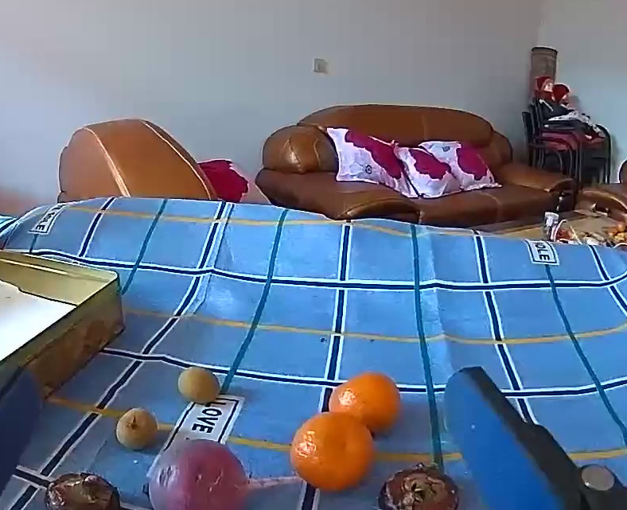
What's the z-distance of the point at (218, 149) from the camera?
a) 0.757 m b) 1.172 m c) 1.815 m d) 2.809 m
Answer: d) 2.809 m
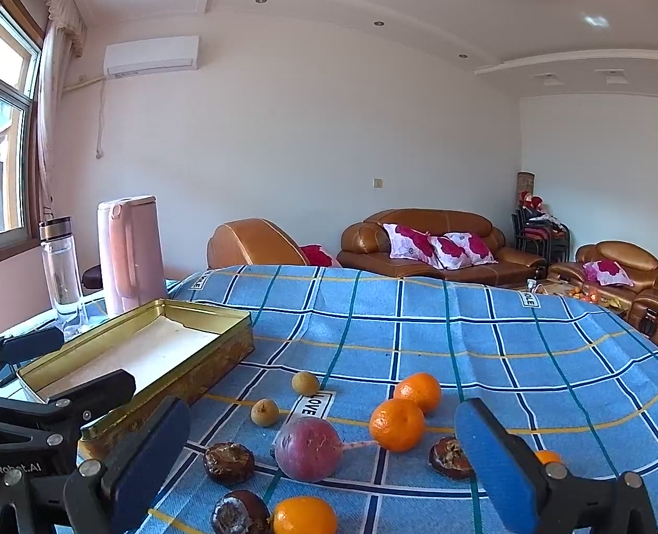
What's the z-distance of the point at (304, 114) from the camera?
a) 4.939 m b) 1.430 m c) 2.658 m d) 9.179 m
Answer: c) 2.658 m
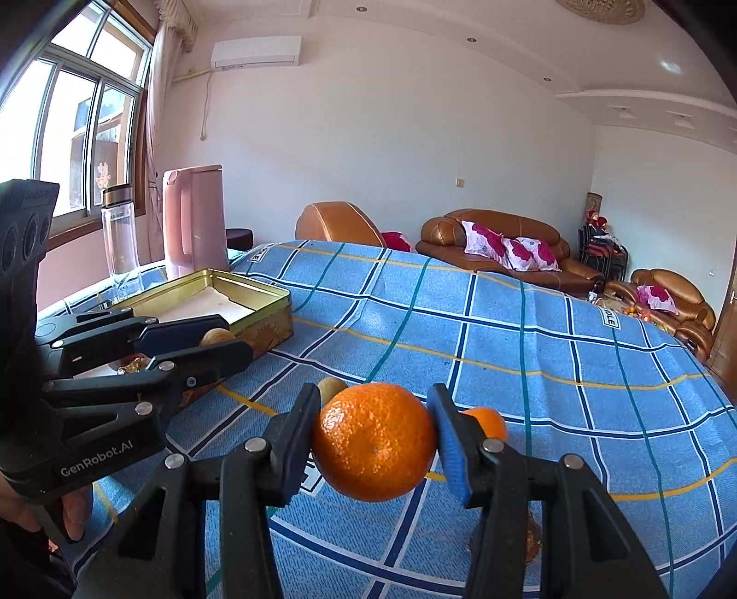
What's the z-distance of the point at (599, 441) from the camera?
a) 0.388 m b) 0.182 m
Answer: b) 0.182 m
